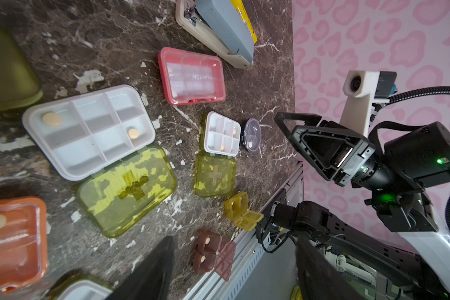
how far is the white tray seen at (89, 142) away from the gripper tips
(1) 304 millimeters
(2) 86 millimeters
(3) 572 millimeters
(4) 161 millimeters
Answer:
(4)
